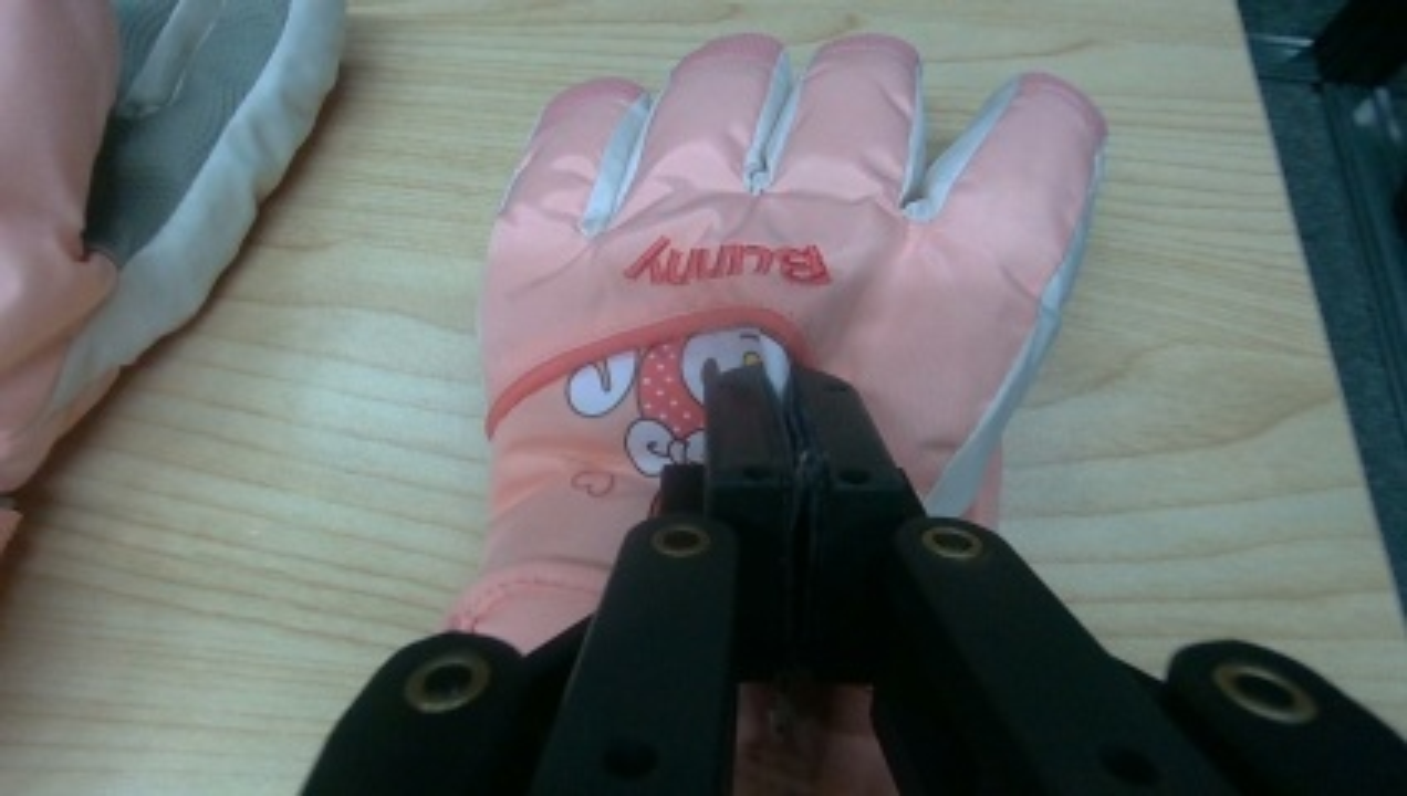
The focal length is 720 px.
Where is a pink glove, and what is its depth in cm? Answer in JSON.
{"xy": [735, 227], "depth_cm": 13.7}
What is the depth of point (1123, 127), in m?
0.183
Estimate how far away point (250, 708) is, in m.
0.126
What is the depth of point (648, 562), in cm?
6.9
